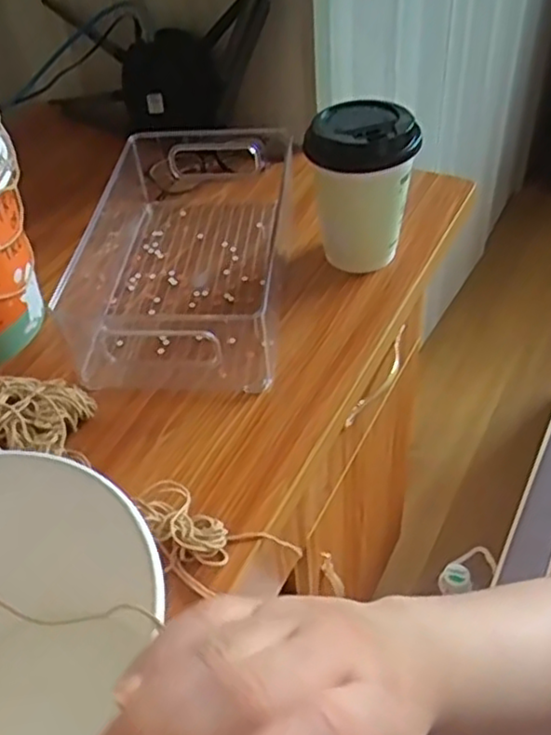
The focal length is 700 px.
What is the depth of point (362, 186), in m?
0.52
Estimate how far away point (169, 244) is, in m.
0.55
